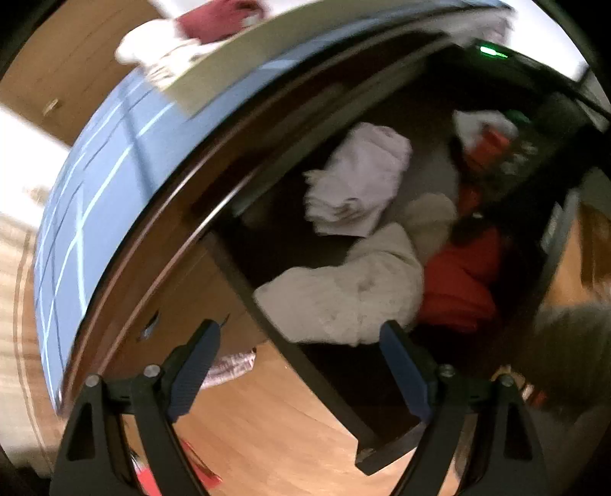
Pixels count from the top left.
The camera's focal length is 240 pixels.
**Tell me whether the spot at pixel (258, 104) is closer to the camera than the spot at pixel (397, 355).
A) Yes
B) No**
B)

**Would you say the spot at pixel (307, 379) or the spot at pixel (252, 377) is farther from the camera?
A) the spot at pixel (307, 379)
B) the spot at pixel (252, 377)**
B)

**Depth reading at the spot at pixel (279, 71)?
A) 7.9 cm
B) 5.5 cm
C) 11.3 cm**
C)

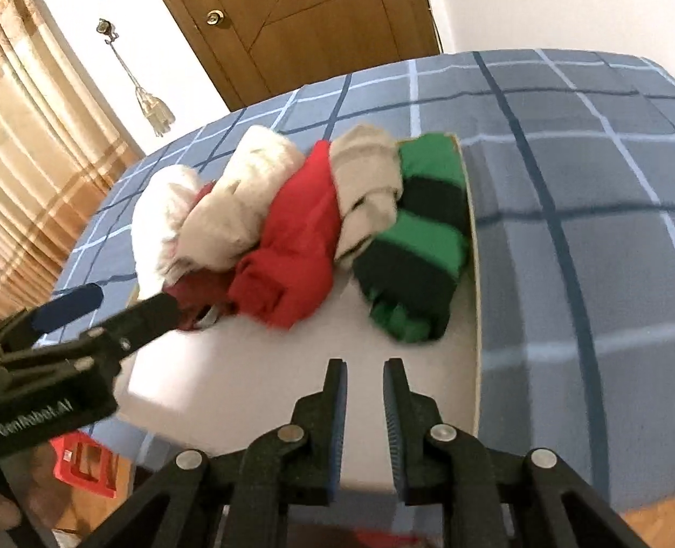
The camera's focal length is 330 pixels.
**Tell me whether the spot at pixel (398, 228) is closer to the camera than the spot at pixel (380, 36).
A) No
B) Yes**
B)

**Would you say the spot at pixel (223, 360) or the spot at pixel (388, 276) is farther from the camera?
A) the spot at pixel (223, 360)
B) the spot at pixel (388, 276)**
A)

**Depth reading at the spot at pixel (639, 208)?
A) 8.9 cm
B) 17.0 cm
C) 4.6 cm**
B)

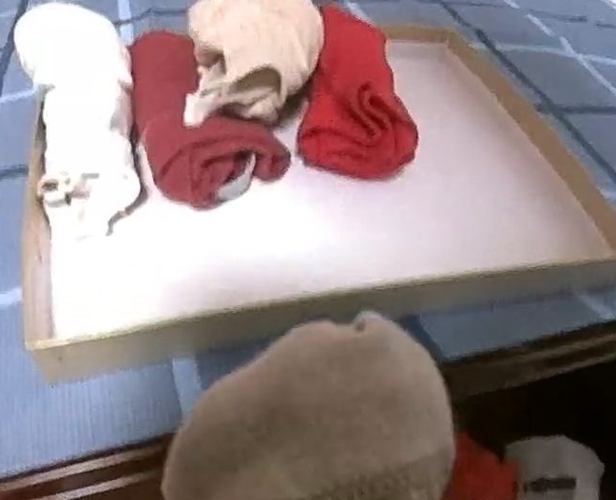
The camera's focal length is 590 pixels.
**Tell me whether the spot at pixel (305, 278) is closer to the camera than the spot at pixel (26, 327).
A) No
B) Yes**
A)

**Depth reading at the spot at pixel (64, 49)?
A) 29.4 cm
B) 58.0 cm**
A)

